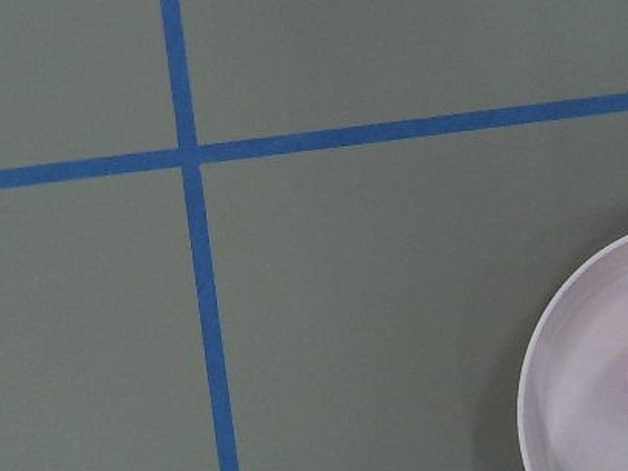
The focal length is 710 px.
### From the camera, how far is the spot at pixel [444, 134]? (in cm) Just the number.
39.3

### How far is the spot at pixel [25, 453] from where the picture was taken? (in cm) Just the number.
38.1

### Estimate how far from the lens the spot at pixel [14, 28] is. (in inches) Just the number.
15.7

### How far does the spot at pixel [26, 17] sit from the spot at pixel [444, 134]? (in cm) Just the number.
23.4

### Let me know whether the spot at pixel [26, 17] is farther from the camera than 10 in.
yes

